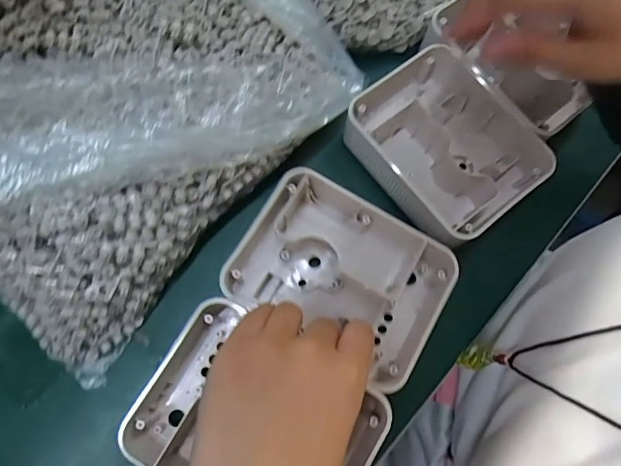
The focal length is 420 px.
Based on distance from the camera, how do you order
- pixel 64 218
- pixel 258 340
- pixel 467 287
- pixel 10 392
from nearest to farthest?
pixel 258 340
pixel 64 218
pixel 10 392
pixel 467 287

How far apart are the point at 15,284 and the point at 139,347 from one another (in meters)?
0.09

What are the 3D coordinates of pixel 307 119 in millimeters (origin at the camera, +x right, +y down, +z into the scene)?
(-2, -75, 279)

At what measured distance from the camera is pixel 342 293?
0.971ft

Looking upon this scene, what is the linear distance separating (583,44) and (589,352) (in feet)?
0.48

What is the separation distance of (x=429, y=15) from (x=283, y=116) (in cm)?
15.5

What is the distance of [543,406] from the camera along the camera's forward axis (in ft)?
0.59

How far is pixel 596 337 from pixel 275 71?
245mm

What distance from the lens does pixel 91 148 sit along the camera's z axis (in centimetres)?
22.4

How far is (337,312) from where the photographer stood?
0.29 meters

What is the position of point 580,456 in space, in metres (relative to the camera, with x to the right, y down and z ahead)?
(0.098, 0.081, 0.151)

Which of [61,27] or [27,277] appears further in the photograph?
[61,27]

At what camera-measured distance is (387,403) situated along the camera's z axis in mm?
237

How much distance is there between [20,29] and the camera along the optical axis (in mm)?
290

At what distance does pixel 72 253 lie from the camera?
0.24 meters

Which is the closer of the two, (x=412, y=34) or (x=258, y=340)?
(x=258, y=340)

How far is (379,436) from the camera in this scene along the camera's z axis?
0.23m

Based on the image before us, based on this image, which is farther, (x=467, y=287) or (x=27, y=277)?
(x=467, y=287)

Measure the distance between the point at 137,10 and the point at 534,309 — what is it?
1.069 ft

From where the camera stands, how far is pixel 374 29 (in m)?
0.33

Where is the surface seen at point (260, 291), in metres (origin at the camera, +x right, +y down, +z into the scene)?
(-0.033, 0.039, 0.275)

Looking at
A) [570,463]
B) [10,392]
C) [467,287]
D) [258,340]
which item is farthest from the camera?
[467,287]

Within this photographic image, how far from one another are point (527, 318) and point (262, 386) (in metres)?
0.15
